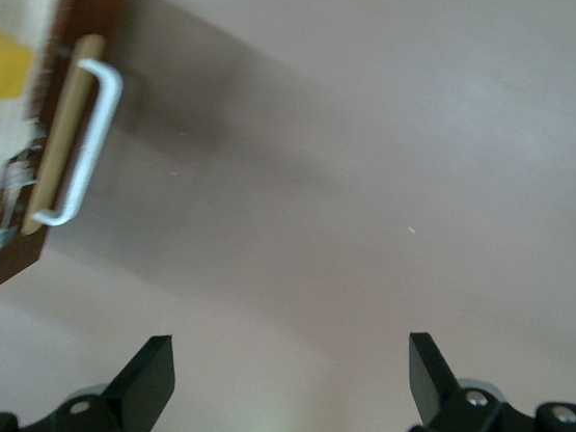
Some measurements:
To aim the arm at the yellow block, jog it 26 cm left and 16 cm up.
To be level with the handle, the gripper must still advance 21 cm.
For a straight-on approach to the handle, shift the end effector 17 cm left and 14 cm up.
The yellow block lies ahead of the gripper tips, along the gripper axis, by 21 cm.
